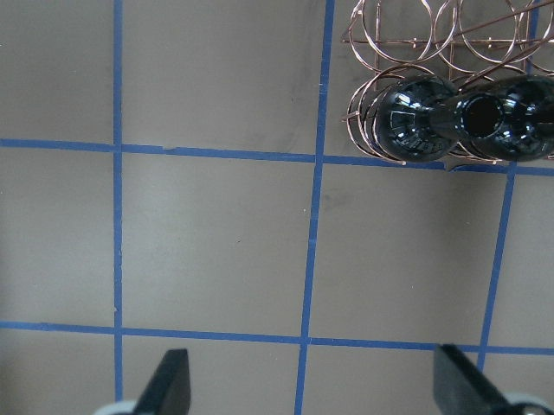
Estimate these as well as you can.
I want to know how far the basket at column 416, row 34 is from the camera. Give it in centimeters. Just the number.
46.2

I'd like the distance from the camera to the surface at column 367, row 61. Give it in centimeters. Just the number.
46.8

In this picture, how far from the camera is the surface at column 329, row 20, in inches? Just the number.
18.1

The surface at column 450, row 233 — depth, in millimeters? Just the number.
502

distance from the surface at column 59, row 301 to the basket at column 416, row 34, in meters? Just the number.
0.553

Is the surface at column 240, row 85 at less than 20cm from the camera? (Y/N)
N

